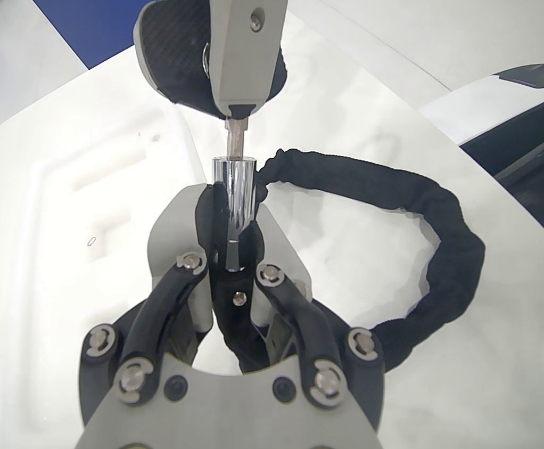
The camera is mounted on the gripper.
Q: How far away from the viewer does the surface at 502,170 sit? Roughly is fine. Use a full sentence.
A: From the lens, the surface at 502,170 is about 61 cm away.
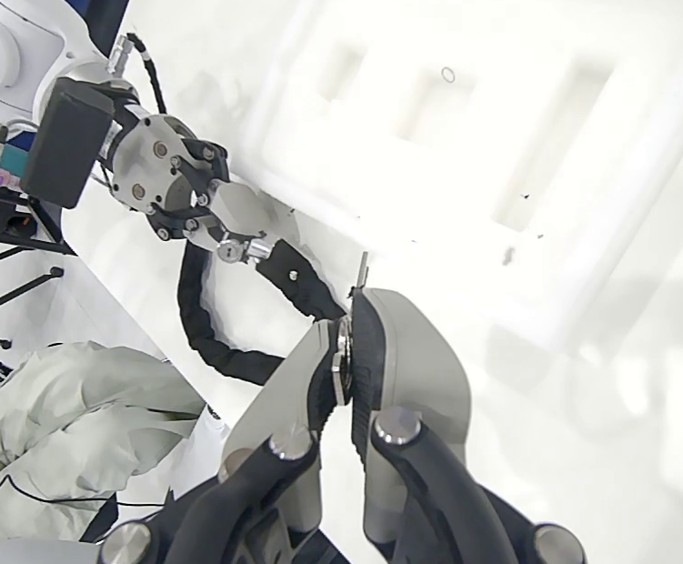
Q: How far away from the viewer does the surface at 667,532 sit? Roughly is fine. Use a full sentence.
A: From the lens, the surface at 667,532 is about 20 cm away.
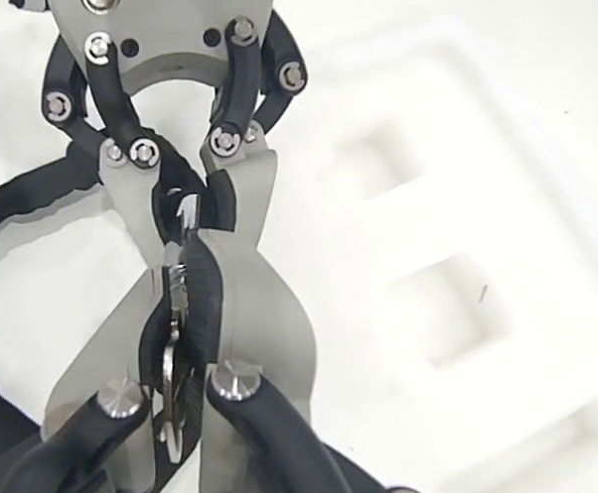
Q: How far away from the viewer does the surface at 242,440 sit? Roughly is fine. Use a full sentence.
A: From the lens, the surface at 242,440 is about 8 cm away.
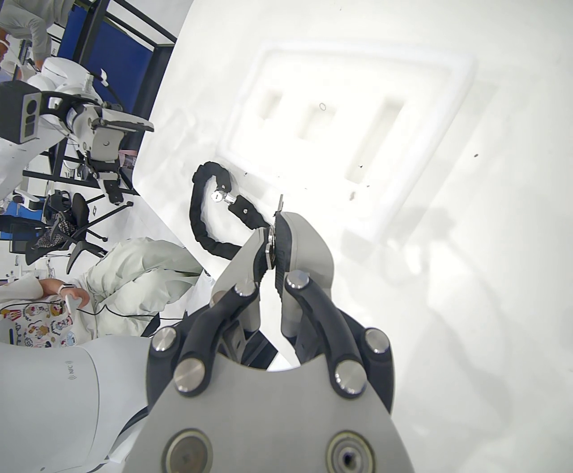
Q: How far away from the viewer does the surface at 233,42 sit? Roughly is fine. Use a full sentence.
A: From the lens, the surface at 233,42 is about 44 cm away.
